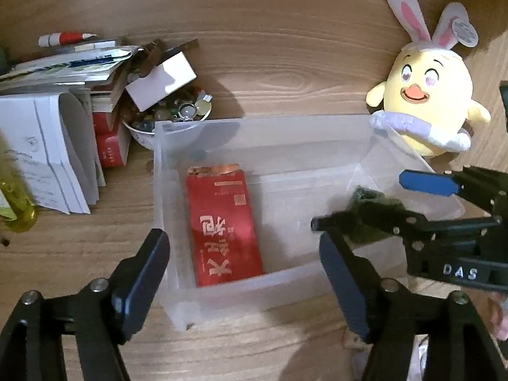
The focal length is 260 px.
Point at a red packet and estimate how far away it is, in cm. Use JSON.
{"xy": [222, 227], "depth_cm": 22.3}
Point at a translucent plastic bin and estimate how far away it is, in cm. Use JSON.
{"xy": [305, 166], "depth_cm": 30.9}
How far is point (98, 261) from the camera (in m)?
0.196
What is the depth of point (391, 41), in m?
0.354
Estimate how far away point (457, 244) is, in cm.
9.8
